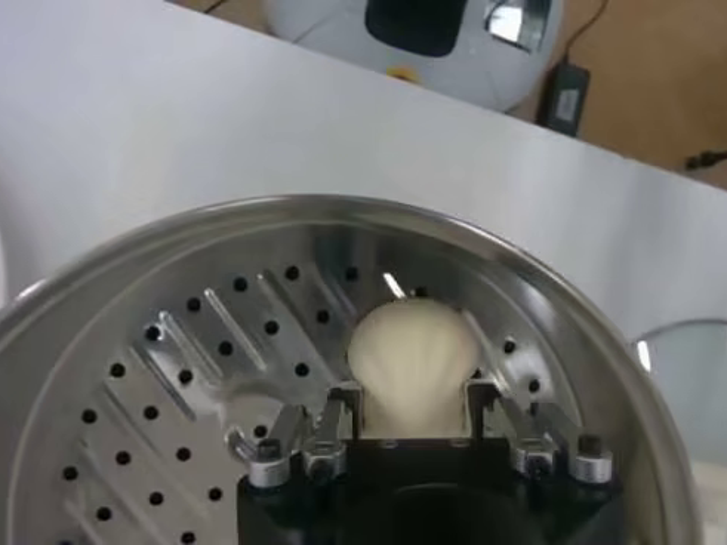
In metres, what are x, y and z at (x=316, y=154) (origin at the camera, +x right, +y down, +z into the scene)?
(-0.036, -0.090, 0.379)

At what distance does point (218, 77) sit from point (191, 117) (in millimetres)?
36

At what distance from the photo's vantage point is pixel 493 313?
0.241 meters

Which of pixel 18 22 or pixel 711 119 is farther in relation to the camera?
pixel 711 119

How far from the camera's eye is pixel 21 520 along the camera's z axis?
0.225 m

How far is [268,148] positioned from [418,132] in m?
0.117

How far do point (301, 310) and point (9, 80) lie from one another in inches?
11.42

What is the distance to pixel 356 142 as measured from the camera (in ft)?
1.253

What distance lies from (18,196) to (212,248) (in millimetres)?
222

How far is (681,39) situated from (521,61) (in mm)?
569

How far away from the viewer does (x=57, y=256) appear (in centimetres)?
36.3

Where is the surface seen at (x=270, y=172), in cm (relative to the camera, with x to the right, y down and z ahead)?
(-7.0, -7.5, 37.5)

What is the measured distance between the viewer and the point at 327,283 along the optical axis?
0.236m

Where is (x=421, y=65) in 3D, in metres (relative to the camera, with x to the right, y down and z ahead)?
(0.106, -0.376, 0.891)

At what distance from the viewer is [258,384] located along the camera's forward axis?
235 millimetres

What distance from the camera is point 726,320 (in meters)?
0.418

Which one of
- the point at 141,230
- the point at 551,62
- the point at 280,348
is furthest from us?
the point at 551,62

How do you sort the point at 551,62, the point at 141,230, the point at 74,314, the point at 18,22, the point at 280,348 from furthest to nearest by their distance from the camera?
the point at 551,62 > the point at 18,22 > the point at 280,348 > the point at 74,314 > the point at 141,230

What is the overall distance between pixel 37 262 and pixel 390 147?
0.892 ft

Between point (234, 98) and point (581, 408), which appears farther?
point (234, 98)

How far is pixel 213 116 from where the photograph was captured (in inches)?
14.55

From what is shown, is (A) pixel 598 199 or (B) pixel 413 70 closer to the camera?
(A) pixel 598 199

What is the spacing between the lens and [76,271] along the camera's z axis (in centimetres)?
16.1
